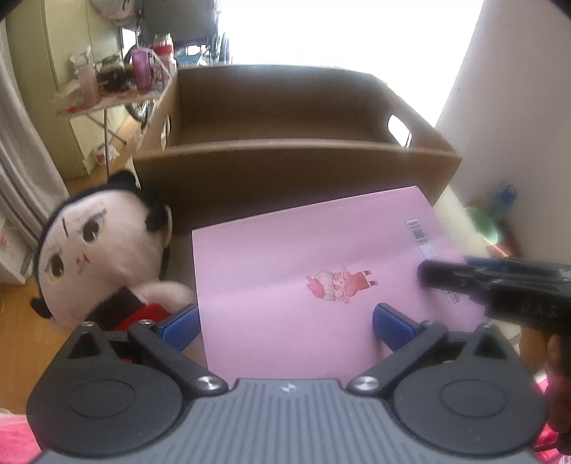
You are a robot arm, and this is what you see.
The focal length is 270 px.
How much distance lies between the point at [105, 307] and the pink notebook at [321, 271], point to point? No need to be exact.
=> approx 15 cm
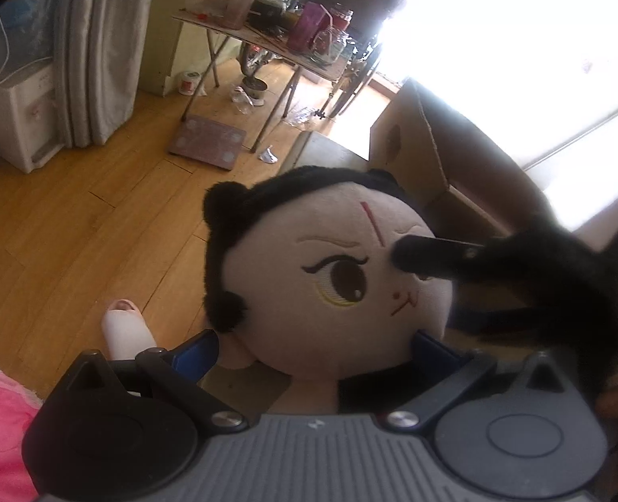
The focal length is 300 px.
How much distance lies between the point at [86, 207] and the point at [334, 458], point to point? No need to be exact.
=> approx 97 cm
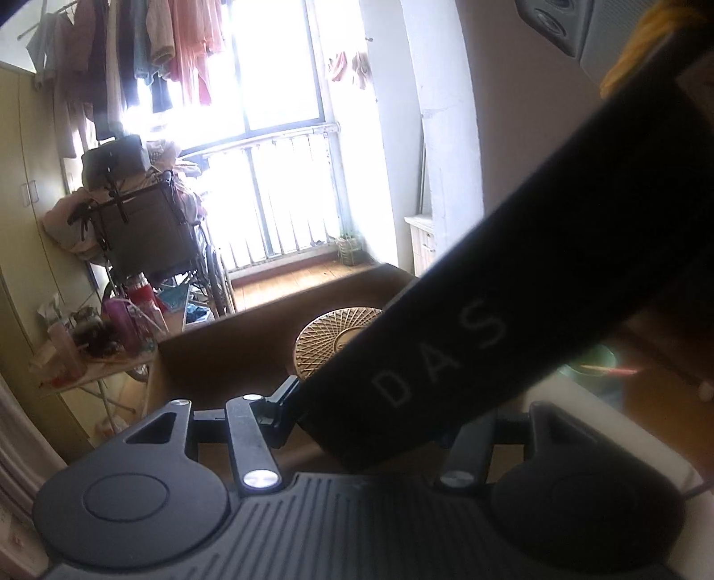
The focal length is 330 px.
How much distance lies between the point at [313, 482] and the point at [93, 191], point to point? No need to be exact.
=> approx 153 cm
